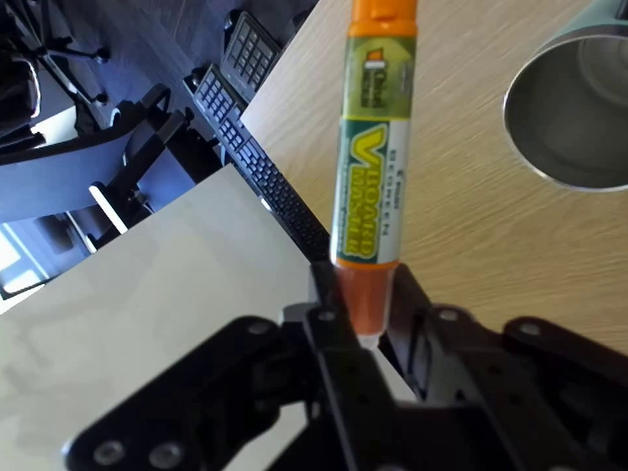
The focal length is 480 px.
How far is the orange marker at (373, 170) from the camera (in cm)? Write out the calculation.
Physical span ~ 2.0 cm
Endpoints: (337, 168), (405, 173)
Apparent span = sqrt((405 - 337)**2 + (173 - 168)**2) = 68 px
Depth = focal length * physical span / apparent span = 480 * 2.0 / 68 = 14.1 cm
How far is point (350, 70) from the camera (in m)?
0.140
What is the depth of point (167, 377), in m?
0.101
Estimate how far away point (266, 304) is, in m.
0.870
